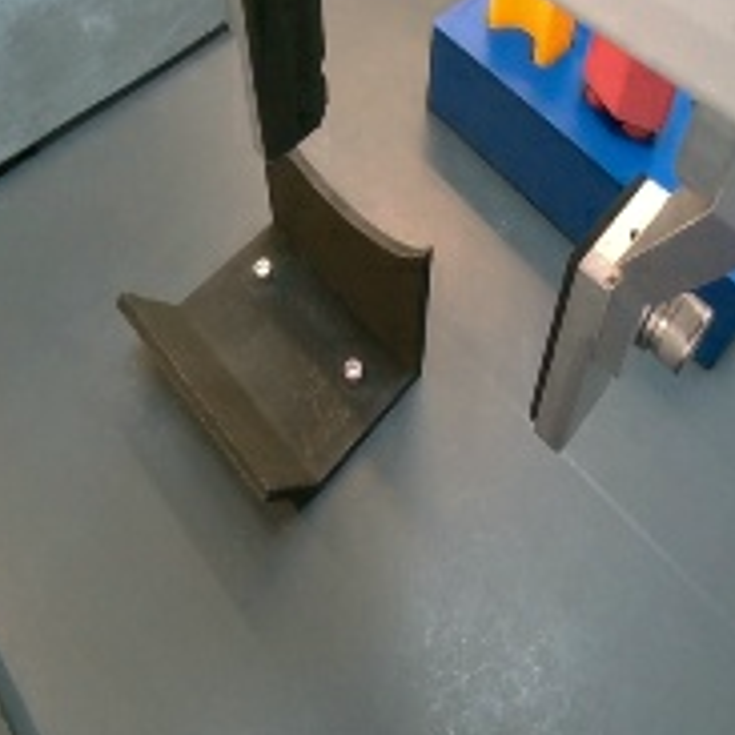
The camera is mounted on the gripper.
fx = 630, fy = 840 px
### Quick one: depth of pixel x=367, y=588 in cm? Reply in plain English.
Around 29.2 centimeters.

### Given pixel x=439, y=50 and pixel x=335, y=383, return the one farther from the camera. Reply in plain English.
Pixel x=439, y=50 is deeper.

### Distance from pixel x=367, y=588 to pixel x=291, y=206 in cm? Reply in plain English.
I'd say 16.5 centimeters.

